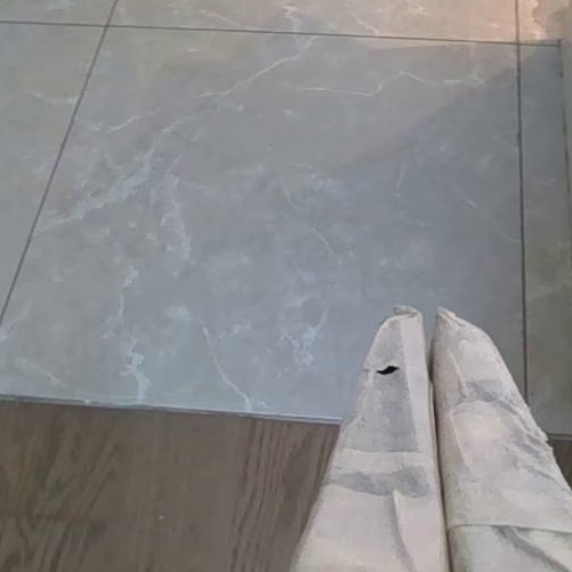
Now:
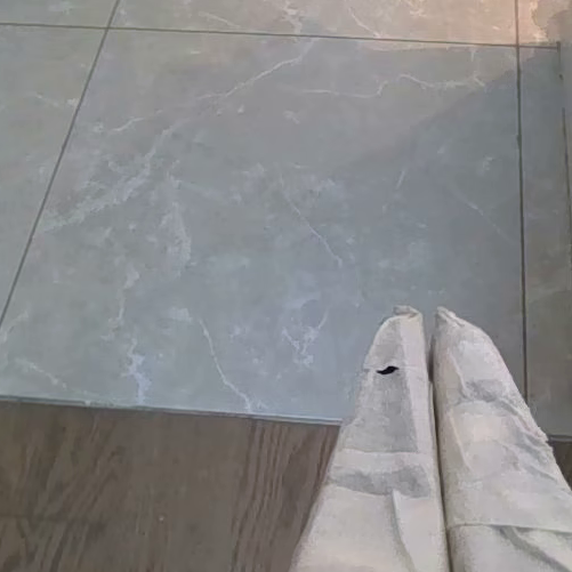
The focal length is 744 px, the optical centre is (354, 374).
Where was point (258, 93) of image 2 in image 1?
[258, 90]
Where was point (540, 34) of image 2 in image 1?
[540, 32]
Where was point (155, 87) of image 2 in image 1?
[155, 85]
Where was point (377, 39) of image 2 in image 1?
[377, 36]
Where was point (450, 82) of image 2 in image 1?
[450, 80]
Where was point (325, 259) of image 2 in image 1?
[325, 258]
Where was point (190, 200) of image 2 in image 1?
[189, 198]
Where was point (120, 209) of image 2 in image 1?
[119, 207]
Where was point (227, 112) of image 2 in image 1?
[227, 110]
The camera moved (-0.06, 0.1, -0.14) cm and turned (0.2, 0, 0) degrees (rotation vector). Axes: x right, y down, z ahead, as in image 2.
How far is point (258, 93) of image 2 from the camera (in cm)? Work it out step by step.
Match in image 1: (258, 90)
Lens distortion: small
With the camera's turn undone = (258, 90) rotated by (-0.2, 0, 0) degrees = (258, 93)
Disparity in x = 258 - 258 = 0 px, too small to triangulate
Estimated depth ≈ 104.9 cm
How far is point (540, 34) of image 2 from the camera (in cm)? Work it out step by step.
Match in image 1: (540, 32)
Lens distortion: small
With the camera's turn undone = (540, 32) rotated by (-0.2, 0, 0) degrees = (540, 35)
Disparity in y = 35 - 34 = 1 px, too small to triangulate
Estimated depth ≈ 109.6 cm
